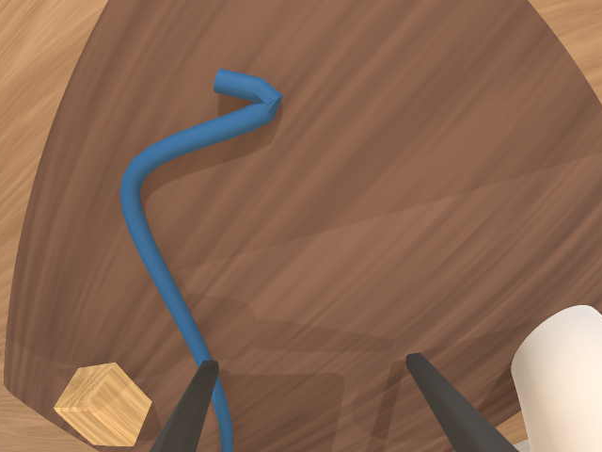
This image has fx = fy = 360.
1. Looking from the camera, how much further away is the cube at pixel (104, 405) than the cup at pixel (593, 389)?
4.4 centimetres
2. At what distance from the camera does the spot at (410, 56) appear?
8.5 centimetres
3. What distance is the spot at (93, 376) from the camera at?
13.9 centimetres
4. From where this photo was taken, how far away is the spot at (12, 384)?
17.6 centimetres
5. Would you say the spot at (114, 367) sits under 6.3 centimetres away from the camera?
nope
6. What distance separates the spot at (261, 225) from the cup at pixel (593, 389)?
12.7 centimetres
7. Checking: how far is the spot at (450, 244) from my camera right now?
11.0 centimetres
